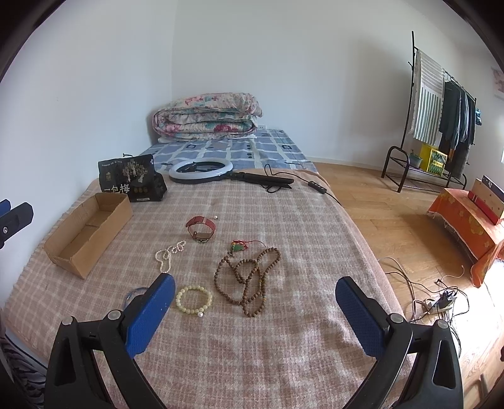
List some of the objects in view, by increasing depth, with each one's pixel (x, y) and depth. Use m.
white pearl bracelet: [199, 312]; 0.272 m
red strap watch: [203, 237]; 0.414 m
black snack bag: [137, 177]; 0.505 m
white ring light: [173, 173]; 0.650 m
folded floral quilt: [207, 116]; 1.138 m

